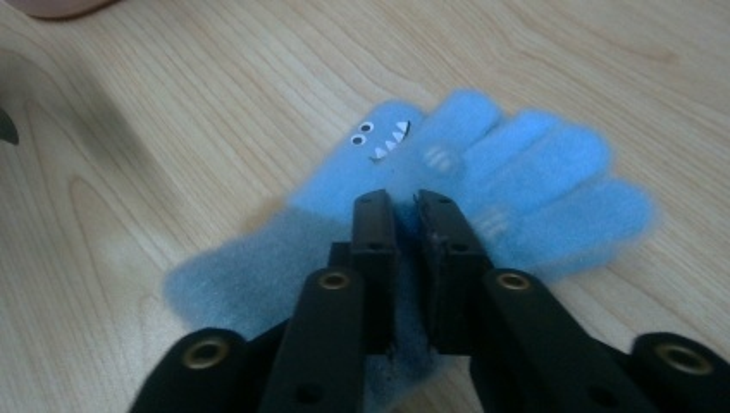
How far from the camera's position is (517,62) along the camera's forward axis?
162 millimetres

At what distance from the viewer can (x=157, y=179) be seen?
0.463 ft

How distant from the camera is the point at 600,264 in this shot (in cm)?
12.4

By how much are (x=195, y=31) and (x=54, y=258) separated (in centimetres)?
11.3

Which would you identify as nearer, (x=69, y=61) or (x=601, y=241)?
(x=601, y=241)

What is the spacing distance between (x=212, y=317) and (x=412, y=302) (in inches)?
1.86

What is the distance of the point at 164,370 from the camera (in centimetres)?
5.4

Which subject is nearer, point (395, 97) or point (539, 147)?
point (539, 147)

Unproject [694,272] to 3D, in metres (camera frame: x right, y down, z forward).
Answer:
(0.109, 0.022, 0.122)

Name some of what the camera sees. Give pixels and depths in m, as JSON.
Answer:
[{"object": "glove", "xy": [491, 162], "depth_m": 0.104}]

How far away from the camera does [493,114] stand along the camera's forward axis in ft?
0.388

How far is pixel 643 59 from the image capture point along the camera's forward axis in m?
0.162

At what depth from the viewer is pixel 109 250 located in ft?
0.425

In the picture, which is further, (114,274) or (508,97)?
(508,97)

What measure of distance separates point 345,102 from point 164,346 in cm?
11.0

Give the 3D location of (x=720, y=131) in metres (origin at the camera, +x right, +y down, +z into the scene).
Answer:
(0.139, -0.029, 0.145)

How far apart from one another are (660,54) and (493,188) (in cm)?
13.1

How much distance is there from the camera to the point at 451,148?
0.355 ft
